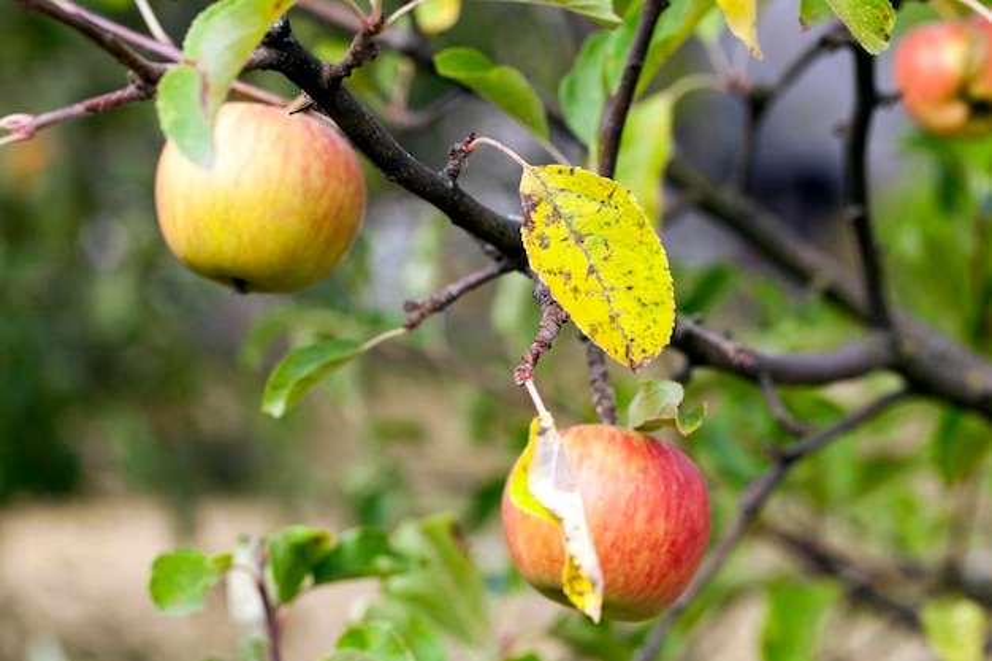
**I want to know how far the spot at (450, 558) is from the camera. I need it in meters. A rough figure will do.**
Maybe 0.75 m.

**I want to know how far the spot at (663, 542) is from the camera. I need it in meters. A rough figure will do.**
Maybe 0.55 m.

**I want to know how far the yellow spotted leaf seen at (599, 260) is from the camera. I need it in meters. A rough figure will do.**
Maybe 0.53 m.

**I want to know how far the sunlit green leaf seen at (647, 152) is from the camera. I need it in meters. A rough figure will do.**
Maybe 0.81 m.

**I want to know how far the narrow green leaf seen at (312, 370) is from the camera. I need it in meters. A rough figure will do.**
Maybe 0.63 m.

